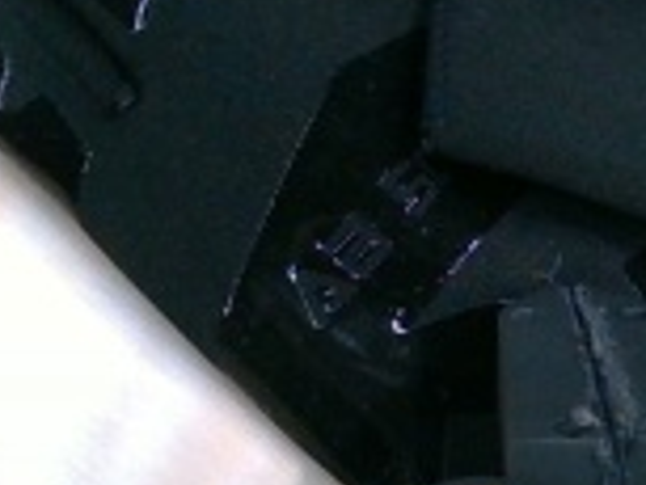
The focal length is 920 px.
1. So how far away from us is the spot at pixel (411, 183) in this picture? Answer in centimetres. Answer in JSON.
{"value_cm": 10.3}
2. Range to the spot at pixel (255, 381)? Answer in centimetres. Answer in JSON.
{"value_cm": 9.7}
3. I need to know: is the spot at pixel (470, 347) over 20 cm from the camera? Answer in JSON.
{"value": false}
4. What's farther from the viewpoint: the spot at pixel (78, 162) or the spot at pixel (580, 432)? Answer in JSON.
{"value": "spot at pixel (78, 162)"}
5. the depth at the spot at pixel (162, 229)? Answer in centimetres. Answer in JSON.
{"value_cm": 10.1}
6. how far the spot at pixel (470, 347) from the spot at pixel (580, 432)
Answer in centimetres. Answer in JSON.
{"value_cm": 2.2}
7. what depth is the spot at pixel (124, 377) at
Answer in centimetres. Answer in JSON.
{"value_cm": 11.7}
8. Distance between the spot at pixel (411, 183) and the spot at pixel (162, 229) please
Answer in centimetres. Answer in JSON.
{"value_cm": 2.7}
